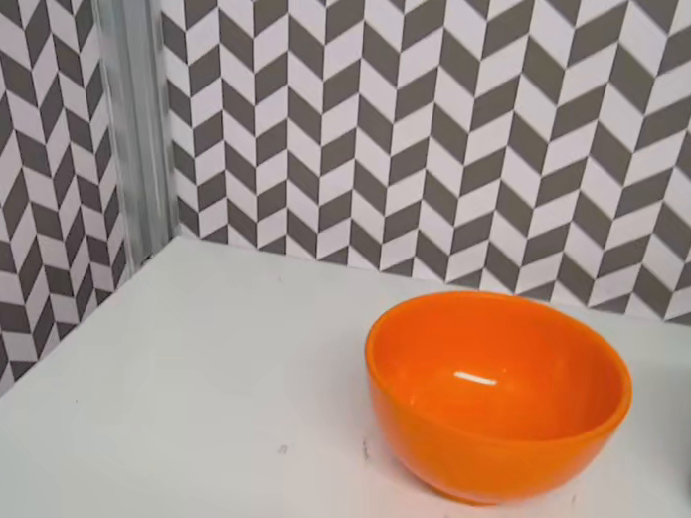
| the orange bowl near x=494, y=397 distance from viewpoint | 380mm. |
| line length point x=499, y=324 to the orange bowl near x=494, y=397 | 39mm. |
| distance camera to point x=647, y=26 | 449mm. |
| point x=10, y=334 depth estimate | 425mm. |
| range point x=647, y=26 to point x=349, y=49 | 177mm. |
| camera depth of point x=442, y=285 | 522mm. |
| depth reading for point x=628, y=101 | 466mm. |
